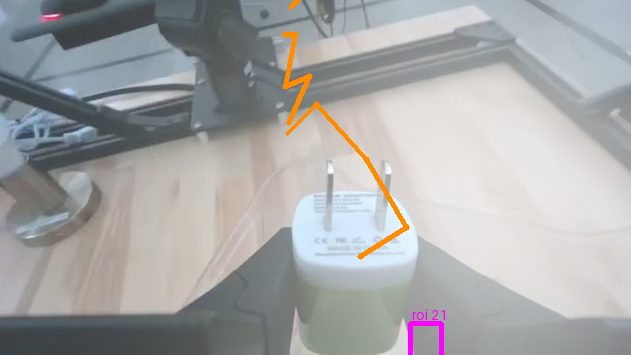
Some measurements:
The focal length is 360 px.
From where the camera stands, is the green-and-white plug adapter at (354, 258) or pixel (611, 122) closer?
The green-and-white plug adapter at (354, 258)
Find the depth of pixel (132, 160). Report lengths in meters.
0.464 meters
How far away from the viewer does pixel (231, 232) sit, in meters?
0.358 meters
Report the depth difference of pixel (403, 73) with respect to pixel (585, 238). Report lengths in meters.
0.183 meters
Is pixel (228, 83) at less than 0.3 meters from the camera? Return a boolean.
False
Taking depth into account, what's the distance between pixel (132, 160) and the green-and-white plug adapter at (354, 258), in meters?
0.460 meters
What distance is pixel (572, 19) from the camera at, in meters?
2.148 meters
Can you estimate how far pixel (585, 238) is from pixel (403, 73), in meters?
0.286 meters
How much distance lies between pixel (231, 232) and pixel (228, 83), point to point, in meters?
0.194 meters
